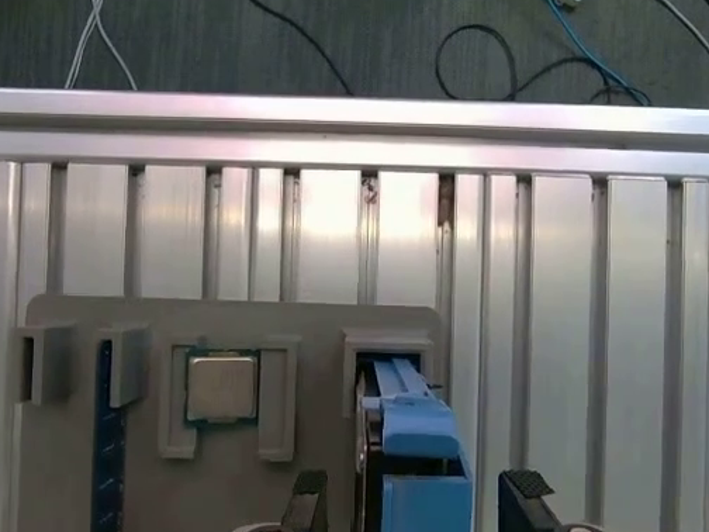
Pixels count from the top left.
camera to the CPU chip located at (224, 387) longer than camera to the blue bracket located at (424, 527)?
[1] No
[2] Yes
[2] Yes
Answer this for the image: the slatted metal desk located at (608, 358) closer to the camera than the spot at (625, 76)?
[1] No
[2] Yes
[2] Yes
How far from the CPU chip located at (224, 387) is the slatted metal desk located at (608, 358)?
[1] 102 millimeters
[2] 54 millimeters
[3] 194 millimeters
[3] 194 millimeters
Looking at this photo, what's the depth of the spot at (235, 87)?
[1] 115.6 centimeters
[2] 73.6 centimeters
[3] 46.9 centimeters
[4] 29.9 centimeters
[1] 115.6 centimeters
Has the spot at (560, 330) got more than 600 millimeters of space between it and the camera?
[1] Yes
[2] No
[2] No
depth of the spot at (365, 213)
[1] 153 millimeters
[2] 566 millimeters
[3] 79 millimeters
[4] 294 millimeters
[4] 294 millimeters
